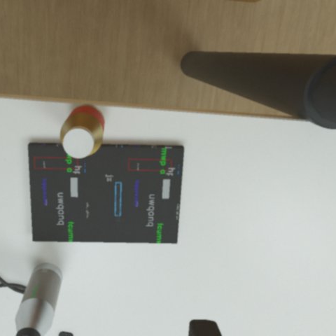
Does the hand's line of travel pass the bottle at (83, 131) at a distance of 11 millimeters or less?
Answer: nope
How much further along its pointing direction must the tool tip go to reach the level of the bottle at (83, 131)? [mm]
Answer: Something like 291 millimeters.
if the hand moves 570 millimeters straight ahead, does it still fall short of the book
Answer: nope
